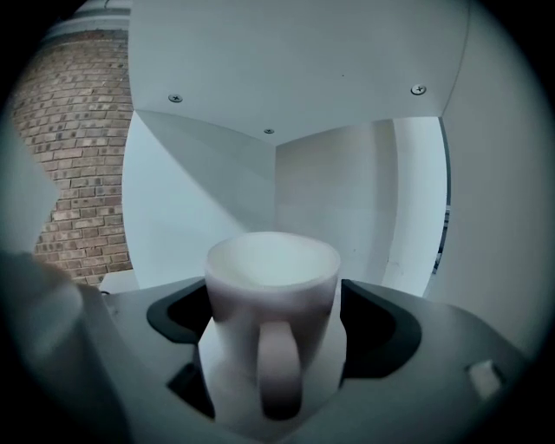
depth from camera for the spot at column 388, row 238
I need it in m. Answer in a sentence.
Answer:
In camera coordinates, the spot at column 388, row 238 has a depth of 0.195m.
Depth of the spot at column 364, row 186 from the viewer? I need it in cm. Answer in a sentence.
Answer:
The spot at column 364, row 186 appears at a camera distance of 22.2cm.
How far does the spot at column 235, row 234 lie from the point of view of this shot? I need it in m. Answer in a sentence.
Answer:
The distance between the lens and the spot at column 235, row 234 is 0.199m.
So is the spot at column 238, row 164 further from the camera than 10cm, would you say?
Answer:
Yes
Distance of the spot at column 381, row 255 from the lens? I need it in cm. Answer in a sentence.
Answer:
Relative to the camera, the spot at column 381, row 255 sits at a depth of 20.4cm.
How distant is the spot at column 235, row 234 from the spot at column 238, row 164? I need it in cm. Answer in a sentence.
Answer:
The distance separating the spot at column 238, row 164 and the spot at column 235, row 234 is roughly 10.8cm.
